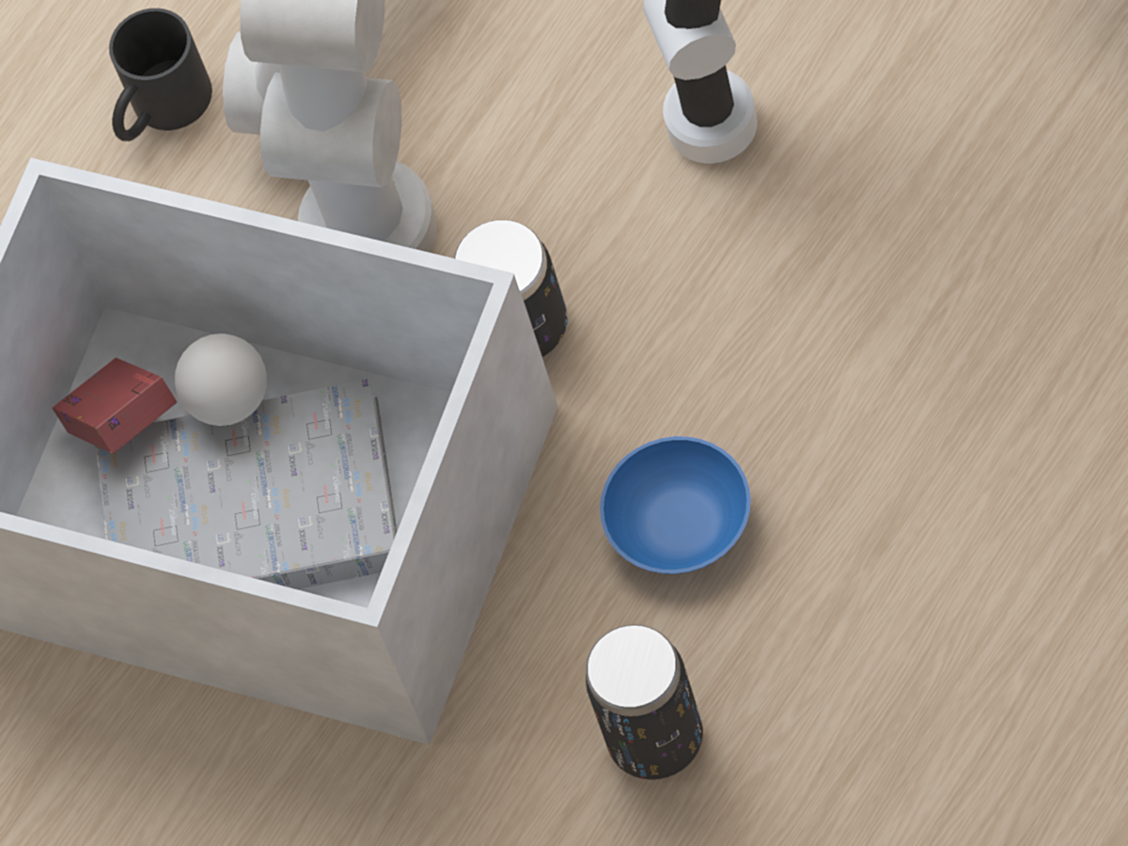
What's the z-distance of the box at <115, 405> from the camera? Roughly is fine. It's roughly 3.6 meters from the lens.
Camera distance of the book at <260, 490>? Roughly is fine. Roughly 3.6 meters.
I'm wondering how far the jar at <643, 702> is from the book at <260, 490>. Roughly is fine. Roughly 0.4 meters in a straight line.
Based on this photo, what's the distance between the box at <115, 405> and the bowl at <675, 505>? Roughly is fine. approx 0.4 meters
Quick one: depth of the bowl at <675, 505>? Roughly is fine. Close to 3.6 meters.
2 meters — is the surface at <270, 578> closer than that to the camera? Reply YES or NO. NO.
